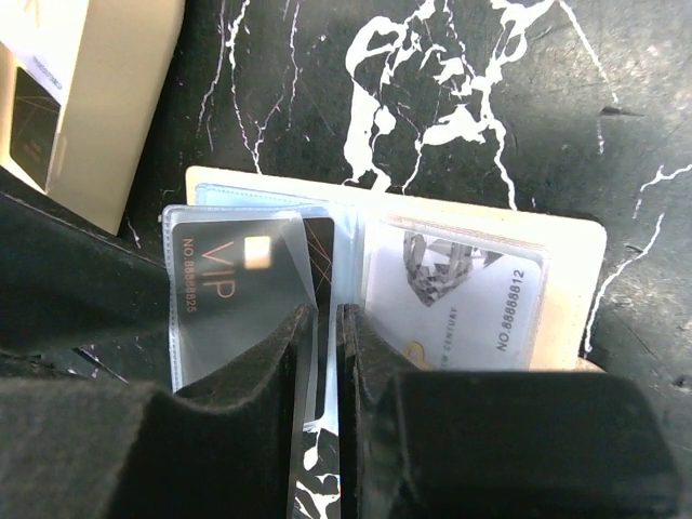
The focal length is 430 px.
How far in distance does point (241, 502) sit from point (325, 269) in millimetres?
96

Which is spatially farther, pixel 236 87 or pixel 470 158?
pixel 236 87

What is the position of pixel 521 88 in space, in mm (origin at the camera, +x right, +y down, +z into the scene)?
(49, -49, 119)

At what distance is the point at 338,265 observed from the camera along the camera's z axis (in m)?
0.152

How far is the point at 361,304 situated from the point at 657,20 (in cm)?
11.2

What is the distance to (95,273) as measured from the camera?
13.0cm

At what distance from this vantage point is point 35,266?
0.125m

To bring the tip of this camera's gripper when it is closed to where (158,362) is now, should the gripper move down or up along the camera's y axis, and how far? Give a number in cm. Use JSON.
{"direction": "down", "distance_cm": 3.8}

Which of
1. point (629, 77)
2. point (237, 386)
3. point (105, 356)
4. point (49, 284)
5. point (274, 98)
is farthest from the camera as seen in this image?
point (105, 356)

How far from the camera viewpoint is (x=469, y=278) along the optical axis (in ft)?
0.421

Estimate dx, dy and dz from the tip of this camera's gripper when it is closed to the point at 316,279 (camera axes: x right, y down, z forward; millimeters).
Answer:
(-3, -11, 4)

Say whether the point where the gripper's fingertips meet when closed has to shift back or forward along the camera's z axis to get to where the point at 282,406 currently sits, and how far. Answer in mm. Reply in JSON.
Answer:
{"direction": "back", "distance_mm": 59}

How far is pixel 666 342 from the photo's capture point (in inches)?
4.62

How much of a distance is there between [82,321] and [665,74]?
179mm

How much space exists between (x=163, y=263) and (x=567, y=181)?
0.413ft

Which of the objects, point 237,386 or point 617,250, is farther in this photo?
point 617,250

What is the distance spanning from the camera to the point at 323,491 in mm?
197

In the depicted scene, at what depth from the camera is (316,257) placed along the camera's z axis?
0.151 meters

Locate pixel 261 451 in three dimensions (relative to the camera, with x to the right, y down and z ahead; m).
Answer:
(-0.013, 0.029, 0.065)

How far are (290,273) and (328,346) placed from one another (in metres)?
0.034

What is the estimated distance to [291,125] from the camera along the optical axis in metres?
0.157

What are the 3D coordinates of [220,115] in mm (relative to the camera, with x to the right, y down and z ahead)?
(-51, -60, 171)

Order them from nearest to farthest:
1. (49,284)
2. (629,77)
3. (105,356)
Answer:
(629,77)
(49,284)
(105,356)

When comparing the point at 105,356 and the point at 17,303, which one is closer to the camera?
the point at 17,303

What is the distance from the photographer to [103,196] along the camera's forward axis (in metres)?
0.186

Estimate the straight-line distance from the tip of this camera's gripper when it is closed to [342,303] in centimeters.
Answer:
0.9
